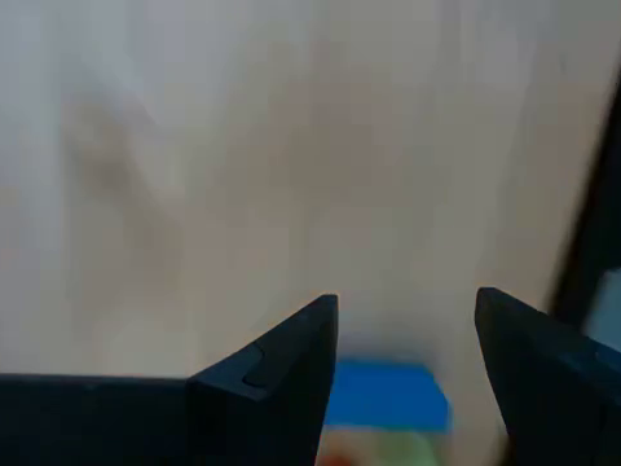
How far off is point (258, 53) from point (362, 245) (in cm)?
9.2

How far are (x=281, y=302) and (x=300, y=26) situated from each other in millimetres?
119

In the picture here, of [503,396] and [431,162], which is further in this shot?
[431,162]

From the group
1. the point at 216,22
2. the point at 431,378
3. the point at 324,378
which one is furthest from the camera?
the point at 431,378

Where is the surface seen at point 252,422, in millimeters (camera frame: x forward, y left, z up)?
(48, 6, -22)

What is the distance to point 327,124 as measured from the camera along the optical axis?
0.175 m

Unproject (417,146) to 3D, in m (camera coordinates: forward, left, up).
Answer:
(0.182, -0.047, 0.038)

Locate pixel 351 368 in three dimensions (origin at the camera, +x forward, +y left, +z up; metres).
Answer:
(0.209, -0.021, -0.068)

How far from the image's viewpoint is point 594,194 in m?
0.198

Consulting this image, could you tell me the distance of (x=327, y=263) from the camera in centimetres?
19.6

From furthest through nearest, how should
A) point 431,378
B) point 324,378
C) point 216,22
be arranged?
point 431,378 → point 216,22 → point 324,378

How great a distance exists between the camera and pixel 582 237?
206mm

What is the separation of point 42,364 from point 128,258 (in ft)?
0.215

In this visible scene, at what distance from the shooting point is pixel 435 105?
0.176 m

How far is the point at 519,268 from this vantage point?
0.684 feet

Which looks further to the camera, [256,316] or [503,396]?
[256,316]

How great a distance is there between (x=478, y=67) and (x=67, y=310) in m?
0.205

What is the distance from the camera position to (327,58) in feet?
0.546

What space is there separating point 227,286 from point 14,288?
85 mm

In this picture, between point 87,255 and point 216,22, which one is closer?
point 216,22

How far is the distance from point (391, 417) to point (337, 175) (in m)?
0.115

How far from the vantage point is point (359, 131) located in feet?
0.581

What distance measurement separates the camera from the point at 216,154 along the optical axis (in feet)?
0.574
